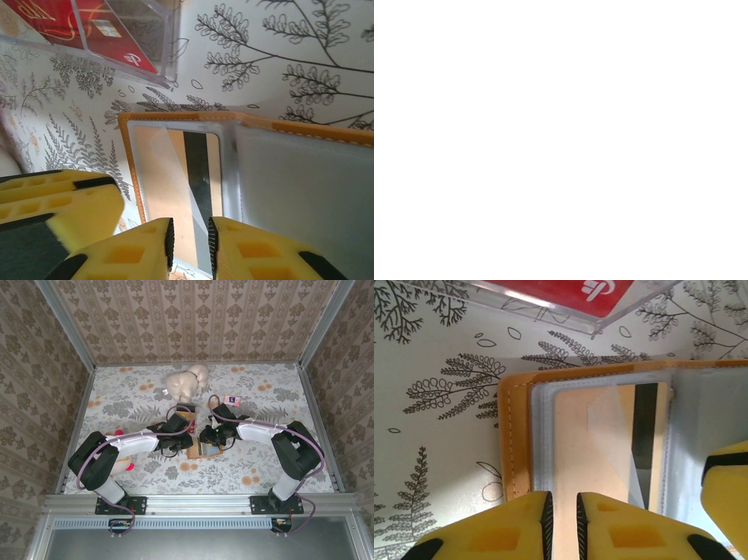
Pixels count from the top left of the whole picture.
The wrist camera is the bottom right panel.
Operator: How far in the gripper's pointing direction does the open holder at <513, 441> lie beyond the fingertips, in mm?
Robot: 16
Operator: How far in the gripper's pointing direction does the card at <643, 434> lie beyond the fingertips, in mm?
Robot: 36
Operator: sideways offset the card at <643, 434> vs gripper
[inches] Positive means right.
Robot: +1.3
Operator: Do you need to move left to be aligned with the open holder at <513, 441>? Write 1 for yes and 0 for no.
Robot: 1
